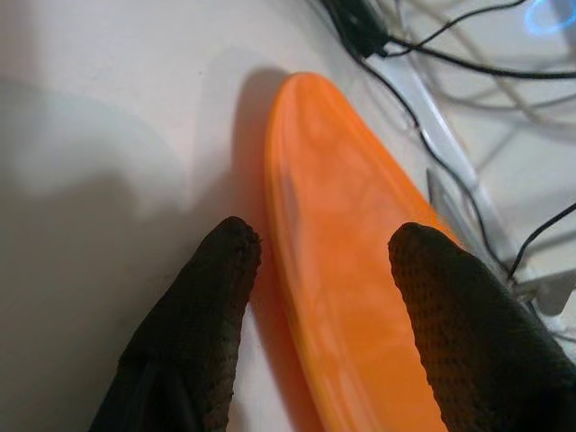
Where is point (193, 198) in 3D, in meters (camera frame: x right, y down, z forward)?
(-0.030, -0.006, 0.112)

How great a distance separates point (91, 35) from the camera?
0.103 meters

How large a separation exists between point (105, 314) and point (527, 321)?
7.9cm

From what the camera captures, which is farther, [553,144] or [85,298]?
[553,144]

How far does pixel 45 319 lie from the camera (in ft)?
0.221

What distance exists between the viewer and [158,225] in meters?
0.095

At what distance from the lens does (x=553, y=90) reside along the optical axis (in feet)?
1.347

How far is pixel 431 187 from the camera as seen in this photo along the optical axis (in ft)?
1.295

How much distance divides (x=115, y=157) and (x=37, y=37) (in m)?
0.035

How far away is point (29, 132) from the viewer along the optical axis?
0.079m

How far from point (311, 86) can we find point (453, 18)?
0.924 ft

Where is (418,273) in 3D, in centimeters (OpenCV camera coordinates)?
(3.1, 1.3, 8.6)

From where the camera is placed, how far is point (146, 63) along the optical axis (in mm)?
117

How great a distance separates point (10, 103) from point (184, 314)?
0.199ft

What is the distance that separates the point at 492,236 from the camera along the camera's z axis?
519mm

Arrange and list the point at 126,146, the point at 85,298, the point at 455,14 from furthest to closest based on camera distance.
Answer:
the point at 455,14, the point at 126,146, the point at 85,298

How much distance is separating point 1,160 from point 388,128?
0.341 m

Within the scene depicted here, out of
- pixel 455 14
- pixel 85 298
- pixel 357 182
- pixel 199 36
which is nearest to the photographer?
pixel 85 298

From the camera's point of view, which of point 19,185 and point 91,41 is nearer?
point 19,185

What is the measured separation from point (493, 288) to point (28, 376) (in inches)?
3.34

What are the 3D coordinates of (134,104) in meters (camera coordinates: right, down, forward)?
(-0.045, -0.033, 0.105)

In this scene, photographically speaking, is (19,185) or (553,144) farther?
(553,144)

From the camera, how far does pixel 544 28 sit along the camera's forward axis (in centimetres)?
38.2
